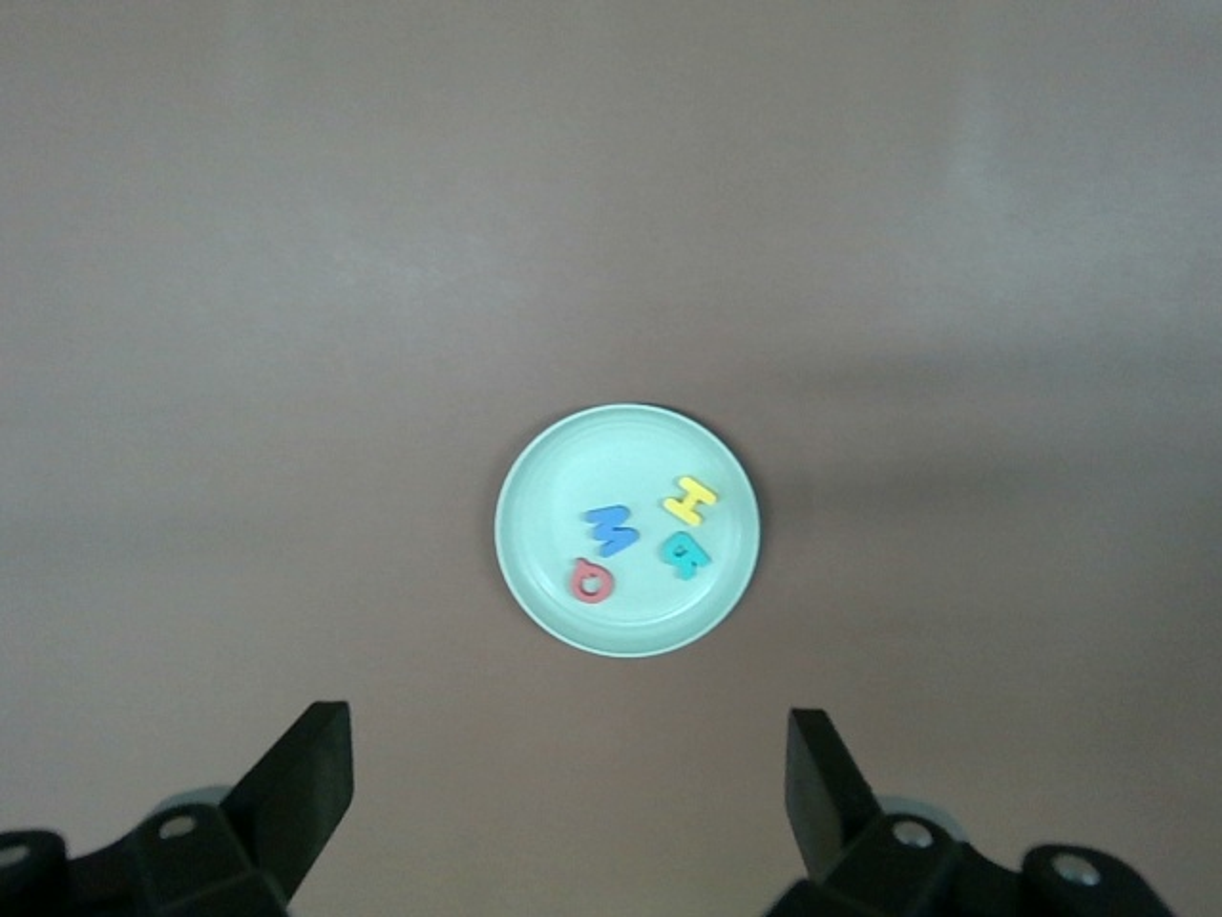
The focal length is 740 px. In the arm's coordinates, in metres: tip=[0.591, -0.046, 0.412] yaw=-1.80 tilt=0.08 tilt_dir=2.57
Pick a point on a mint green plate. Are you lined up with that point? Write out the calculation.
Mint green plate: at (621, 457)
Where the gripper would land: (617, 461)
Offset right in the image ≈ 0.002 m
Offset up in the image ≈ 0.004 m
Image right, in the arm's axes = (cos(yaw), sin(yaw)) = (cos(-1.80), sin(-1.80)) = (-0.227, -0.974)
Image up, in the arm's axes = (-sin(yaw), cos(yaw)) = (0.974, -0.227)
Move = offset right × image right + offset up × image up = 0.002 × (-0.227, -0.974) + 0.004 × (0.974, -0.227) = (0.003, -0.003) m
New position = tip + move = (0.591, -0.046) + (0.003, -0.003) = (0.594, -0.049) m
Distance to move = √(0.003² + (-0.003)²) = 0.004 m
Lined up (within 0.02 m)? 0.004 < 0.02, so yes
